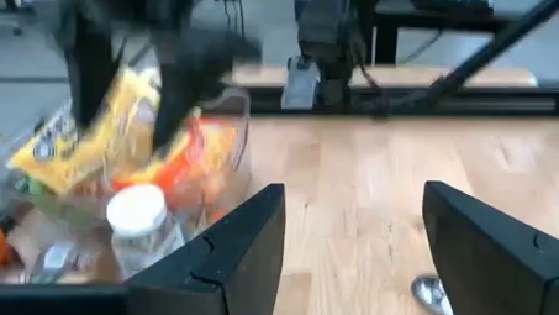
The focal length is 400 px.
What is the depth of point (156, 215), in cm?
31.7
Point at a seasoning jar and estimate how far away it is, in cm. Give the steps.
Position in the image: (147, 237)
Opposite edges: (111, 240), (167, 212)
Size in the image = √((167 − 111)² + (240 − 212)²) = 63 px
Physical size ≈ 4.8 cm
Depth = focal length × physical size ÷ size in the image = 400 × 4.8 ÷ 63 = 30.5 cm
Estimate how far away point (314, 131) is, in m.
0.600
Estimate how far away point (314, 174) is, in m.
0.519
